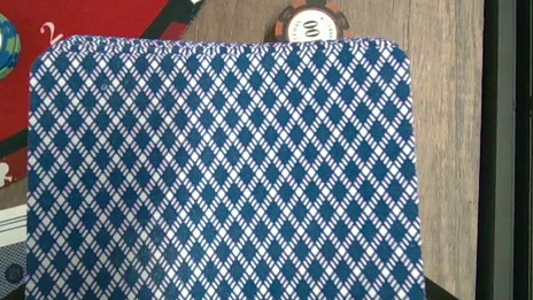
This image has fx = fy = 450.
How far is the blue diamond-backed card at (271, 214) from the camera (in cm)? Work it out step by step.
Real size ≈ 6.0 cm
Edges: (29, 214), (418, 214)
Size in pixels = 418 − 29 = 389 px
Depth = focal length × real size ÷ size in pixels = 450 × 6.0 ÷ 389 = 6.9 cm
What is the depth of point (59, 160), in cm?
7.0
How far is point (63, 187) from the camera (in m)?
0.069
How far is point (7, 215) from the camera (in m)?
0.228
